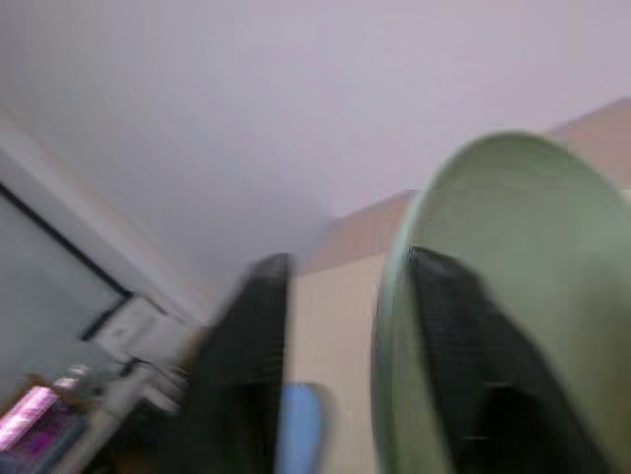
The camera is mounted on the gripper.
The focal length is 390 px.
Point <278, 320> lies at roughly 7.3 centimeters from the camera.
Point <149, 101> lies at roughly 91.6 centimeters from the camera.
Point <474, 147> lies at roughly 13.2 centimeters from the camera.
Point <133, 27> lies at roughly 80.0 centimeters from the camera.
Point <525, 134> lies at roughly 14.7 centimeters from the camera.
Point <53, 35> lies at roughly 89.1 centimeters from the camera.
